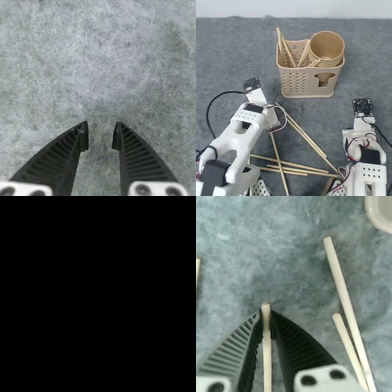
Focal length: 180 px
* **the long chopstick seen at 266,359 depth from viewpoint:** 13 centimetres
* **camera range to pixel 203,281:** 11 centimetres
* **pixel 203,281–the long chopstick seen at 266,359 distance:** 7 centimetres
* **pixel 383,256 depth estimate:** 11 centimetres
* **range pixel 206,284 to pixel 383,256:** 11 centimetres
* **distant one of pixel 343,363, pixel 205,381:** pixel 343,363
